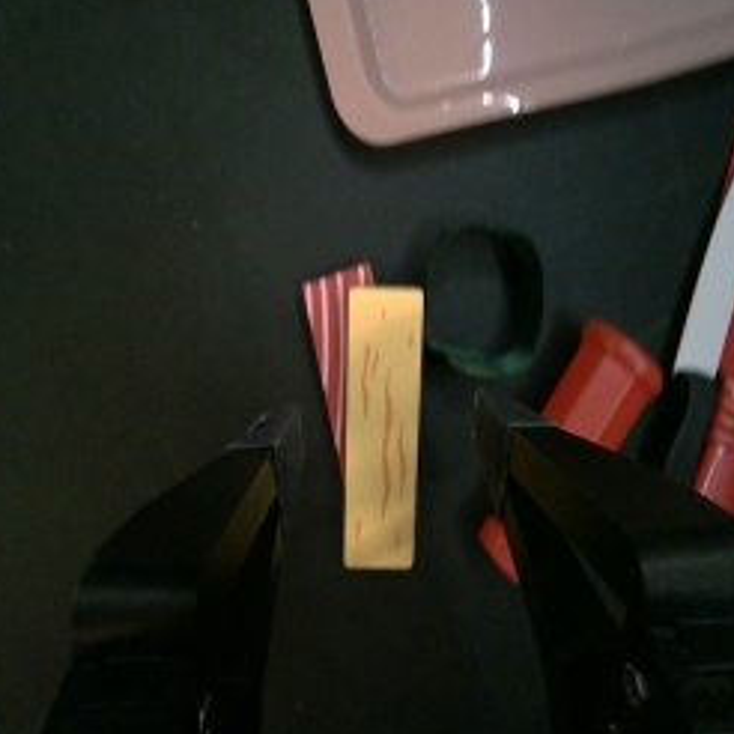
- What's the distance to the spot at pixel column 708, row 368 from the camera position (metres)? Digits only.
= 0.178
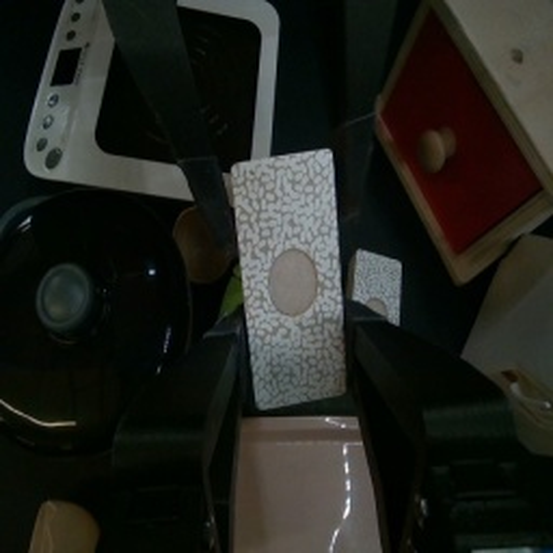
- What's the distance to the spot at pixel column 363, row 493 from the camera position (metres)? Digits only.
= 0.200
